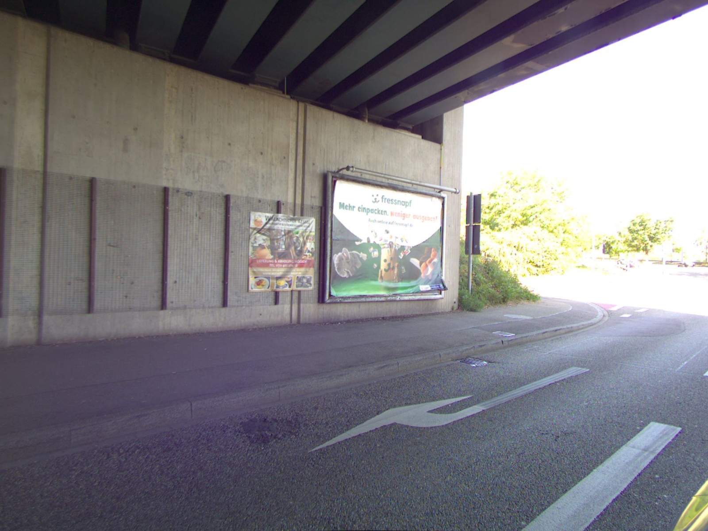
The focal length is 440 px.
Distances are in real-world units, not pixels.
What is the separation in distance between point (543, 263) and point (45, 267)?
1935 inches

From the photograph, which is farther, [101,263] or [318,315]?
[318,315]

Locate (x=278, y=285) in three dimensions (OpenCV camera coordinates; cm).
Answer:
(-150, 37, 882)

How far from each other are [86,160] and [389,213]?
6180 millimetres

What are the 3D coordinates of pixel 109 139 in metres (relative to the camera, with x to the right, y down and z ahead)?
(-3.82, -1.90, 6.99)

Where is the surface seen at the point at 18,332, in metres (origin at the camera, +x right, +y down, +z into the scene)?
(-4.72, 0.90, 6.38)

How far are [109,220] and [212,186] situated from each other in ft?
5.78

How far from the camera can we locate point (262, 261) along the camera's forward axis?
8616 millimetres

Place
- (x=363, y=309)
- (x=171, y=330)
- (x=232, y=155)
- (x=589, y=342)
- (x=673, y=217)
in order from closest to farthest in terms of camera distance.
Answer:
1. (x=171, y=330)
2. (x=232, y=155)
3. (x=589, y=342)
4. (x=363, y=309)
5. (x=673, y=217)

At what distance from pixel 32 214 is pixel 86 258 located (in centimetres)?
88

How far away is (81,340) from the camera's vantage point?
6.79 m

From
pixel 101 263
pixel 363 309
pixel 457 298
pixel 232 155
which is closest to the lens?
pixel 101 263

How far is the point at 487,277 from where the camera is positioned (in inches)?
611

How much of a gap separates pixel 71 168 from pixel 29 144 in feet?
1.86

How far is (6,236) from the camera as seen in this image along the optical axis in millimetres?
6225

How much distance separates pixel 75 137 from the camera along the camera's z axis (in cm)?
670

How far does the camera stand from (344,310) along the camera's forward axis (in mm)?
9854

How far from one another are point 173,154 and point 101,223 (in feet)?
5.24

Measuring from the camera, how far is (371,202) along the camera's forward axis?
33.5ft

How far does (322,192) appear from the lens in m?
9.46

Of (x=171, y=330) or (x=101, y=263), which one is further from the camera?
(x=171, y=330)

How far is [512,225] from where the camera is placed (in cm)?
5757
